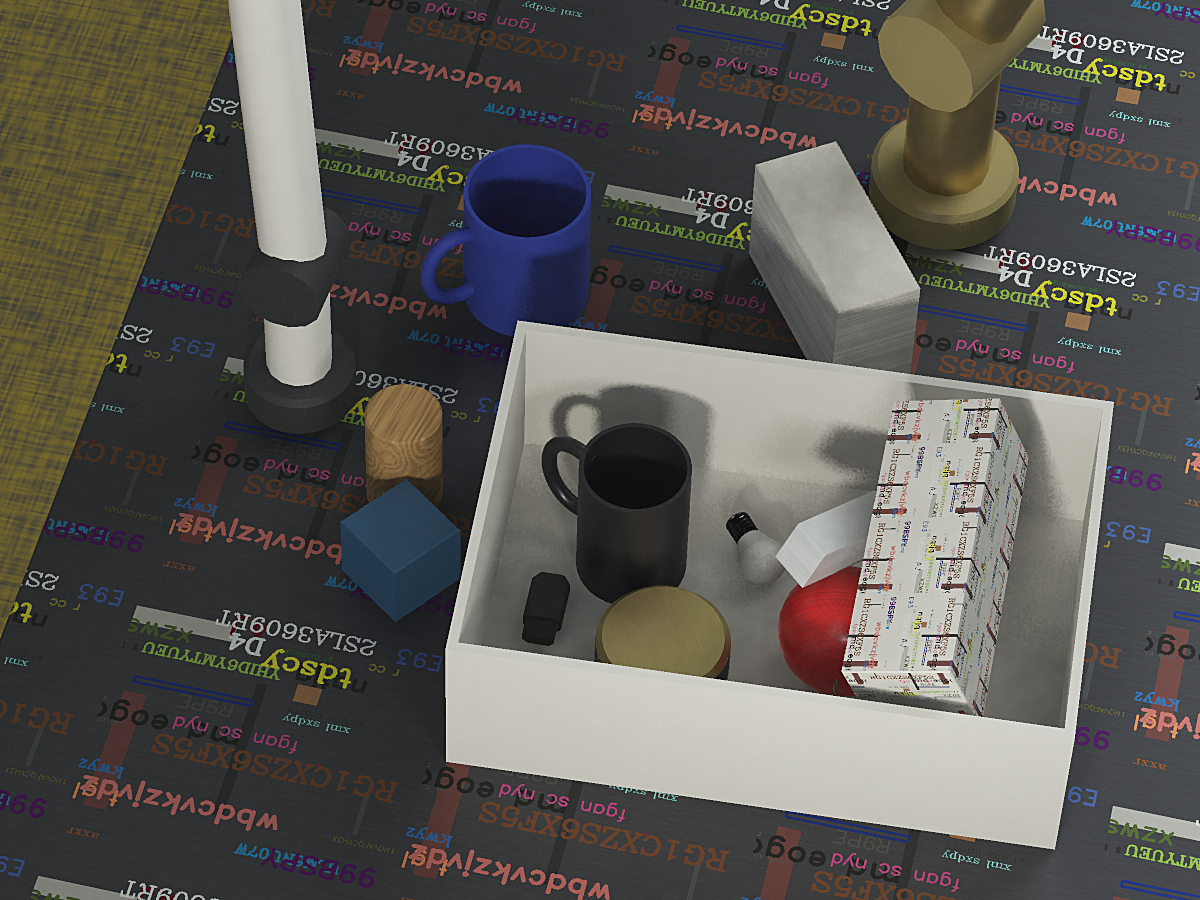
**What's the camera's distance to the spot at [301, 286]? I need it in meters. Answer in JSON.**
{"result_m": 2.97}

**Find the distance between the spot at [176, 143] and the cube @ [401, 549]. I need it in meters. Answer in JSON.**
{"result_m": 1.58}

**Is the separation between the block @ [828, 541] and the camera under 5.5 meters? Answer in JSON.**
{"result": true}

**I'd like the distance from the camera to the box @ [937, 556]. I need it in meters. Answer in JSON.**
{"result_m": 2.85}

**Next: depth of the spot at [197, 103] minus depth of the cube @ [401, 549]. I need it in meters. Answer in JSON.**
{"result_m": 1.55}

**does the mug @ [520, 240] sit further than 5.9 meters away from the lens
Answer in JSON.**
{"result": false}

